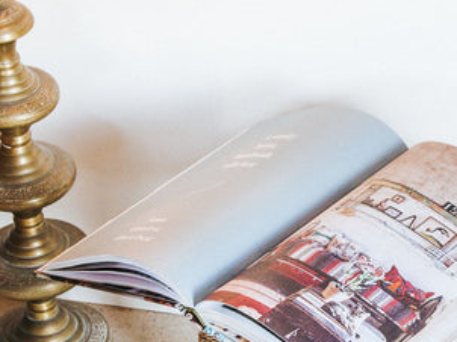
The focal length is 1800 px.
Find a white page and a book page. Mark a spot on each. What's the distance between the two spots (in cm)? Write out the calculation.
White page: at (239, 197), depth ~ 136.0 cm
Book page: at (404, 279), depth ~ 130.0 cm
Offset in the image plane ~ 13.7 cm
Depth offset = 136.0 - 130.0 = 6.0 cm
Total distance = sqrt(offset in the image plane**2 + depth offset**2) = sqrt(13.7**2 + 6.0**2) = 15.0 cm
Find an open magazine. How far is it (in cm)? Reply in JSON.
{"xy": [348, 262], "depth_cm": 130.3}
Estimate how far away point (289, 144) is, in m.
1.426
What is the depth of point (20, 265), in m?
1.590
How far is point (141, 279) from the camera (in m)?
1.299
